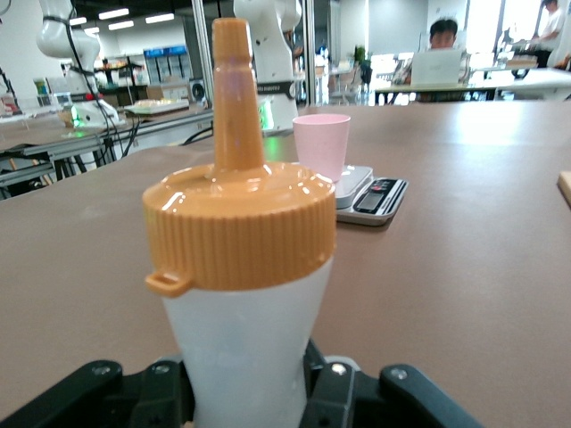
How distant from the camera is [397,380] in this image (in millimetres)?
98

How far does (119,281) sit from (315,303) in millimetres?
318

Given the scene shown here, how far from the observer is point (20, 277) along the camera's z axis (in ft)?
1.214

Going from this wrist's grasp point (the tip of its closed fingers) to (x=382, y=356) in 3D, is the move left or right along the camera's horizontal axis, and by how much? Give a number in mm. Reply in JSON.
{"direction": "right", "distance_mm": 77}

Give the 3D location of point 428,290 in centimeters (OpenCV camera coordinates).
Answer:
(12.5, 6.6, 30.4)

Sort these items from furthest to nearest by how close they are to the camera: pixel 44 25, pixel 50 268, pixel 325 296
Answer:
1. pixel 44 25
2. pixel 50 268
3. pixel 325 296

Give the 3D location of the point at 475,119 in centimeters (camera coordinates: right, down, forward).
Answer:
(58.8, -30.0, 107.5)

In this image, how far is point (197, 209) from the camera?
7.2 cm

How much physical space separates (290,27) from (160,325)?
1000 millimetres

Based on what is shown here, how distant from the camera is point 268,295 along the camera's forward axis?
0.077 meters

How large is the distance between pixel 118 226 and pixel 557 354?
1.607 ft

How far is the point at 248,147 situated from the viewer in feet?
0.280

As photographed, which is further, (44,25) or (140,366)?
(44,25)

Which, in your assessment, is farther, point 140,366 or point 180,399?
point 140,366

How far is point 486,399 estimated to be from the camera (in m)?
0.203

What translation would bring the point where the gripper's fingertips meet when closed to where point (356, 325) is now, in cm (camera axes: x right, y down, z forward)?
(6.4, 2.7, 10.5)

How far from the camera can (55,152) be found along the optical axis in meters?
1.304

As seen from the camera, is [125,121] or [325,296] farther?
[125,121]

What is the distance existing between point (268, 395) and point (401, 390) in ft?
0.121

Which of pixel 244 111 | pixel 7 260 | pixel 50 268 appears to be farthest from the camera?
pixel 7 260

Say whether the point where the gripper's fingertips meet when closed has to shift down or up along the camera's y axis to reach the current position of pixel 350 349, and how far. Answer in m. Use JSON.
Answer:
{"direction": "down", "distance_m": 0.037}

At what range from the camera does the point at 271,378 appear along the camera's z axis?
0.309 ft

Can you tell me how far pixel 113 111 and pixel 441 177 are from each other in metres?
1.490

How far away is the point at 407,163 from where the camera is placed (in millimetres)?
673

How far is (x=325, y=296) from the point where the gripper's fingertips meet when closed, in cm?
14.9

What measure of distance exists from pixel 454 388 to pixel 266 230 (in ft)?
0.674

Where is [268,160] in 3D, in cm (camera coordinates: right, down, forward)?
(-4.3, -12.3, 76.7)
